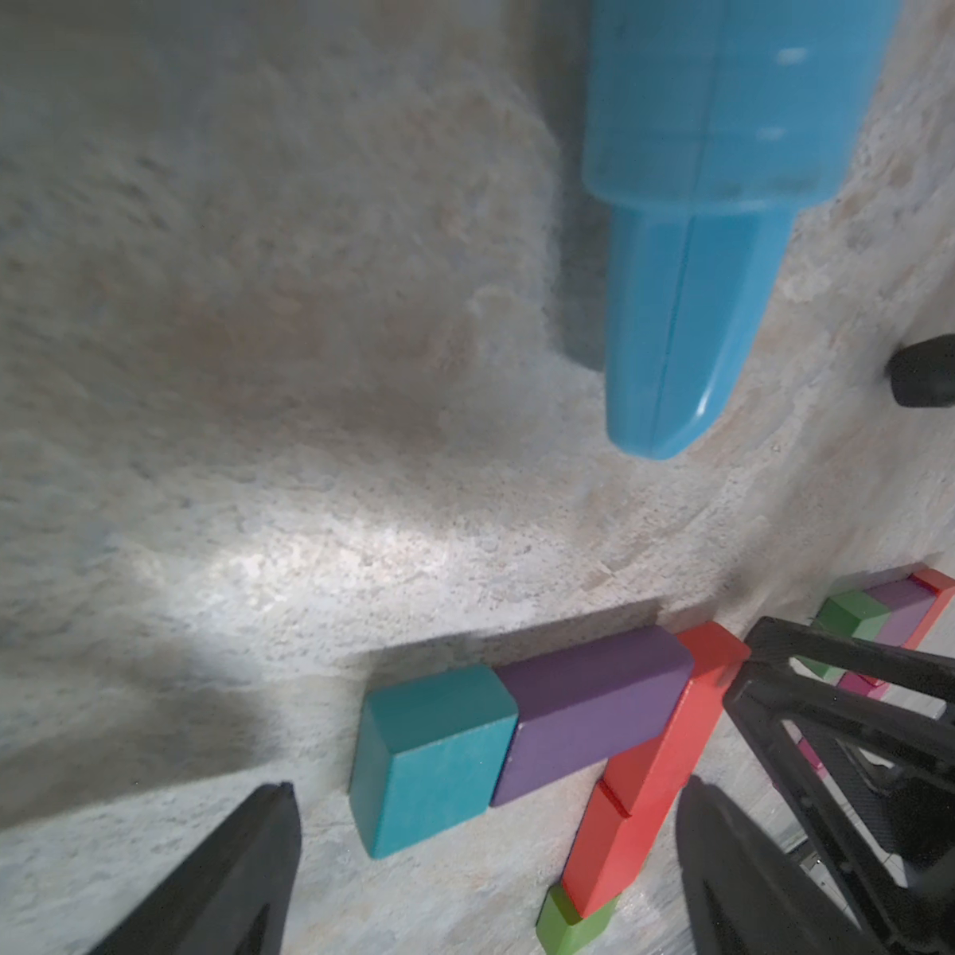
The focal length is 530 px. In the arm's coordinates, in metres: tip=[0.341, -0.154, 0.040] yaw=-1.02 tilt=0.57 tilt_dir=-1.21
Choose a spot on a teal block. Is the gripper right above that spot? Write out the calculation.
Teal block: at (435, 761)
Going straight down, the gripper lands at: (461, 747)
Gap right in the picture ≈ -0.004 m
Gap up in the picture ≈ 0.000 m
Picture right, in the arm's axes = (cos(yaw), sin(yaw)) = (cos(-1.02), sin(-1.02)) = (0.523, -0.852)
Picture up, in the arm's axes = (-sin(yaw), cos(yaw)) = (0.852, 0.523)
Move = gap right · picture right + gap up · picture up = -0.004 · (0.523, -0.852) + 0.000 · (0.852, 0.523) = (-0.002, 0.003) m
Target = tip + move = (0.341, -0.154) + (-0.002, 0.003) = (0.339, -0.151) m
Distance to move = √((-0.002)² + 0.003²) = 0.004 m
Lined up (within 0.02 m)? 0.004 < 0.02, so yes
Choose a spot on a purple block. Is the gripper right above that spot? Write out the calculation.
Purple block: at (590, 702)
Going straight down, the gripper lands at: (461, 747)
Gap right in the picture ≈ 0.033 m
Gap up in the picture ≈ -0.009 m (measured parallel to the ground, though from here the point appears above the landing spot)
Picture right, in the arm's axes = (cos(yaw), sin(yaw)) = (cos(-1.02), sin(-1.02)) = (0.523, -0.852)
Picture up, in the arm's axes = (-sin(yaw), cos(yaw)) = (0.852, 0.523)
Move = gap right · picture right + gap up · picture up = 0.033 · (0.523, -0.852) + (-0.009) · (0.852, 0.523) = (0.010, -0.033) m
Target = tip + move = (0.341, -0.154) + (0.010, -0.033) = (0.351, -0.187) m
Distance to move = √(0.010² + (-0.033)²) = 0.034 m
Lined up (within 0.02 m)? 0.034 ≥ 0.02, so no
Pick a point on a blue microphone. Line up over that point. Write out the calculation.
Blue microphone: at (690, 289)
Going straight down, the gripper lands at: (461, 747)
Gap right in the picture ≈ 0.032 m
Gap up in the picture ≈ 0.078 m
Picture right, in the arm's axes = (cos(yaw), sin(yaw)) = (cos(-1.02), sin(-1.02)) = (0.523, -0.852)
Picture up, in the arm's axes = (-sin(yaw), cos(yaw)) = (0.852, 0.523)
Move = gap right · picture right + gap up · picture up = 0.032 · (0.523, -0.852) + 0.078 · (0.852, 0.523) = (0.083, 0.014) m
Target = tip + move = (0.341, -0.154) + (0.083, 0.014) = (0.424, -0.140) m
Distance to move = √(0.083² + 0.014²) = 0.084 m
Lined up to begin with (within 0.02 m)? 0.084 ≥ 0.02, so no
